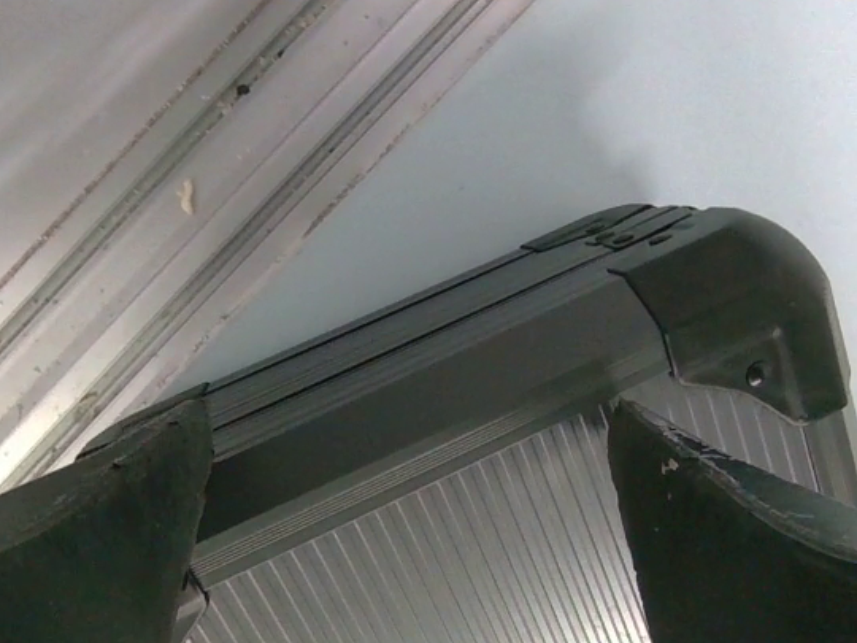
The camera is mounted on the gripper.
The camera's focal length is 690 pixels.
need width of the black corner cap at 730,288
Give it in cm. Just about 4.3 cm.
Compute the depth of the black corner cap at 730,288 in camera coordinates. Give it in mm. It's roughly 156 mm from the lens.
